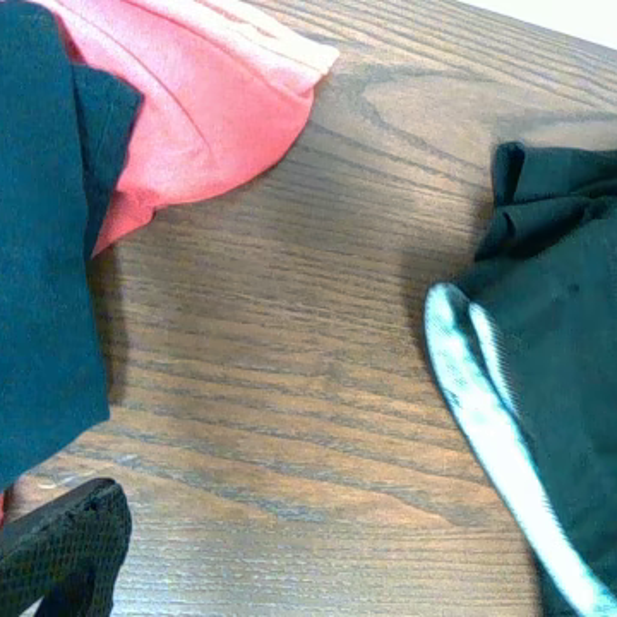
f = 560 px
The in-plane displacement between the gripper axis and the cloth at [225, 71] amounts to 4 in left and 2 in up.
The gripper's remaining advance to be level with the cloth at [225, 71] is 11 in.
